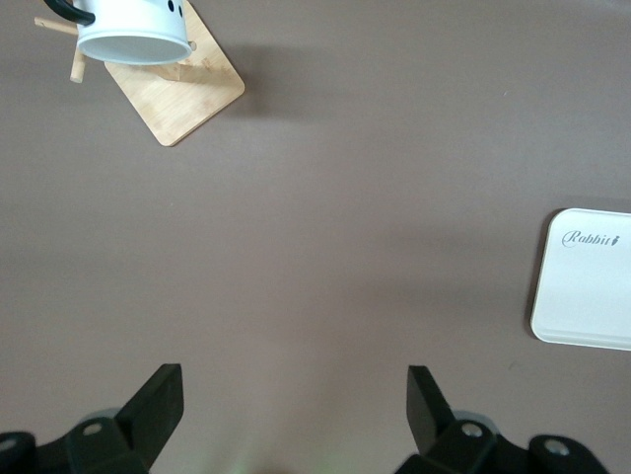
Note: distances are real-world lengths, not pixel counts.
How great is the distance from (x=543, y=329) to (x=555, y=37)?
0.450m

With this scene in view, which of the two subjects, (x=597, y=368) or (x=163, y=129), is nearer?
(x=163, y=129)

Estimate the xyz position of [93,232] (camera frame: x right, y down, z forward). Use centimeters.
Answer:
(-37.4, -1.4, 62.9)

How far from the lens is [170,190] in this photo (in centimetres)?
61.4

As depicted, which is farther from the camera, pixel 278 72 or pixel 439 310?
pixel 439 310

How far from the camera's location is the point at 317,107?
0.586m

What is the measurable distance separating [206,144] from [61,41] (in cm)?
26.8

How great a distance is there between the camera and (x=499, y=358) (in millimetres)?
641

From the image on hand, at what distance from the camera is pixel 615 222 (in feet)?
1.952

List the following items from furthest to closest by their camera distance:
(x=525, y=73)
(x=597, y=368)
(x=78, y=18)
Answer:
(x=597, y=368) > (x=525, y=73) > (x=78, y=18)

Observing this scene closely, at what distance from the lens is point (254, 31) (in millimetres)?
571

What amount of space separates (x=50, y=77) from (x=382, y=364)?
0.705m

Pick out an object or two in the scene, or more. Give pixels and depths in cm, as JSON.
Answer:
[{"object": "cup", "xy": [133, 30], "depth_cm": 30.7}]

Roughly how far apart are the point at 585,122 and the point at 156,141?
0.664m

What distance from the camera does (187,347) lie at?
25.82 inches

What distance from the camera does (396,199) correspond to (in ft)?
1.984

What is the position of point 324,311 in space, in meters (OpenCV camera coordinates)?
(0.010, 0.117, 0.638)

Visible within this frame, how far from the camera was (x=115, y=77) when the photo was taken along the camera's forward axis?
0.580 meters
